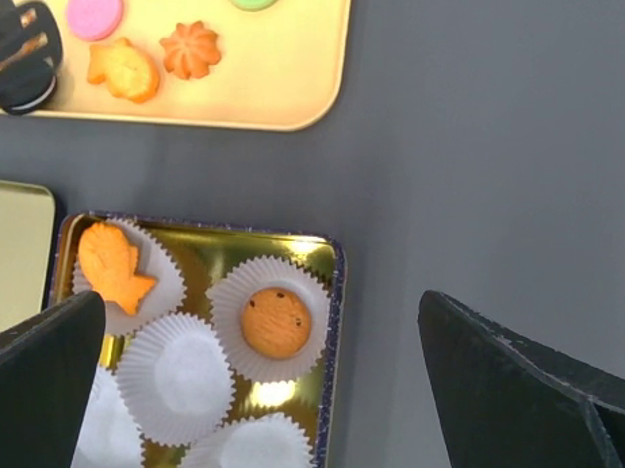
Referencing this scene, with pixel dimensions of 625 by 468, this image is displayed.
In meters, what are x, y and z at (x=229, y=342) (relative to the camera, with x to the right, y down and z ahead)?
(-0.050, 0.064, 0.311)

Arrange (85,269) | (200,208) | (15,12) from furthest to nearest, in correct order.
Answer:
(200,208), (85,269), (15,12)

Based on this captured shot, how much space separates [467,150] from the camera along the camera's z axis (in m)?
0.331

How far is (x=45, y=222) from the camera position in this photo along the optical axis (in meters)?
0.366

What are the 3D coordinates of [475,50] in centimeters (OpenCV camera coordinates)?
(10.2, -11.5, 33.8)

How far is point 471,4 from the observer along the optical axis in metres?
0.343

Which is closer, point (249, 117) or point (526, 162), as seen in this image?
point (526, 162)

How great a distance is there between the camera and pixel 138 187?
0.361m

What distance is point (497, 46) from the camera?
33.7cm

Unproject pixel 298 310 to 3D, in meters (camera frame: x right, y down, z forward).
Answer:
(-0.009, 0.046, 0.321)

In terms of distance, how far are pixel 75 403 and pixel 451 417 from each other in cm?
9.0

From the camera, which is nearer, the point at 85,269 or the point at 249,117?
the point at 85,269

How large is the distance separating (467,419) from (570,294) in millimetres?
226

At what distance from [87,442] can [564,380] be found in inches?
11.80

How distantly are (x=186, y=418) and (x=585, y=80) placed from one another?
0.309 meters

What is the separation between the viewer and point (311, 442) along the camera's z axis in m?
0.293

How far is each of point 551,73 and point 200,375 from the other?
277 mm

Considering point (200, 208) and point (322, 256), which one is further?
point (200, 208)

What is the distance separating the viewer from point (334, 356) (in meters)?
0.288

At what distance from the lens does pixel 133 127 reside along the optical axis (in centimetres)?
36.7

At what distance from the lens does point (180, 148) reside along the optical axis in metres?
0.360

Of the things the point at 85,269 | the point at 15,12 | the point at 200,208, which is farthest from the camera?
the point at 200,208

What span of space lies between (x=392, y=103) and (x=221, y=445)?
232 millimetres
